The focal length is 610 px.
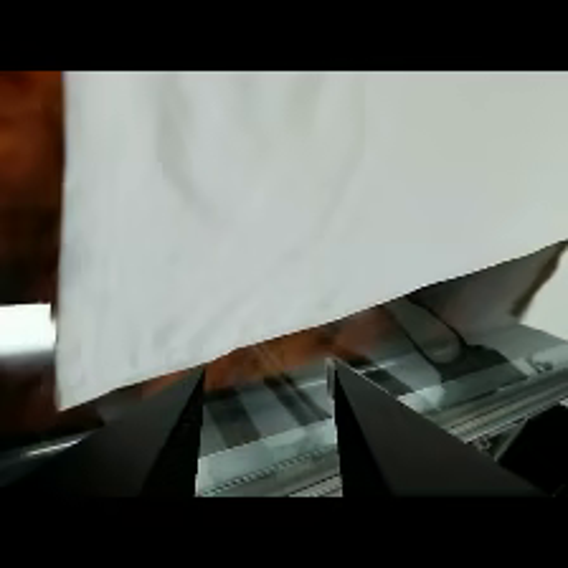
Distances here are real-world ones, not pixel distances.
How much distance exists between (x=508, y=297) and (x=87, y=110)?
1.348 ft

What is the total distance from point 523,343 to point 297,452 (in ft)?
0.943

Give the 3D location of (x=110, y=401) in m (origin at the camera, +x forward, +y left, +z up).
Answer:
(0.304, 0.077, -0.054)

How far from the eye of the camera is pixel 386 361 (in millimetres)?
454

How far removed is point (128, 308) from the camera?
0.898 ft

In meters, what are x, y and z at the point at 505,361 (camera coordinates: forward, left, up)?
(0.615, -0.244, -0.069)

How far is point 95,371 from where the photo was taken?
0.285 m

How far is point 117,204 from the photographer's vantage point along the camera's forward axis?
23.7cm

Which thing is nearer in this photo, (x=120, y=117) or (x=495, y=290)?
(x=120, y=117)

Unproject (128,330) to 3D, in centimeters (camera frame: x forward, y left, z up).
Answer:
(28.3, 6.4, -1.7)

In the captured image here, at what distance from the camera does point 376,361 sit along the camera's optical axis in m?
0.445

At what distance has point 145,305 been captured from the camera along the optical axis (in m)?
0.280

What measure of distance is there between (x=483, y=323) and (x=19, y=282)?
400 mm

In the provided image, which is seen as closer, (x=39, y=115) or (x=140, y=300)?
(x=39, y=115)

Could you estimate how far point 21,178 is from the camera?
0.210 m

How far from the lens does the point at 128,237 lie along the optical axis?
24.9 cm

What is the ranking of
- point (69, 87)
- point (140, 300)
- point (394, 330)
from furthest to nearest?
point (394, 330), point (140, 300), point (69, 87)

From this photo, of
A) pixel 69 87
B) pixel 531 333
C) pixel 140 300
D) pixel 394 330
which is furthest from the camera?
pixel 531 333

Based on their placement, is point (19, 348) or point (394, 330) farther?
point (394, 330)

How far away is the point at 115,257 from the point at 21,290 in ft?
0.127

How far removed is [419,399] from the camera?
21.14 inches

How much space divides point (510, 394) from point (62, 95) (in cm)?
63.6

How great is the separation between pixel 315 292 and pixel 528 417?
51.2 cm
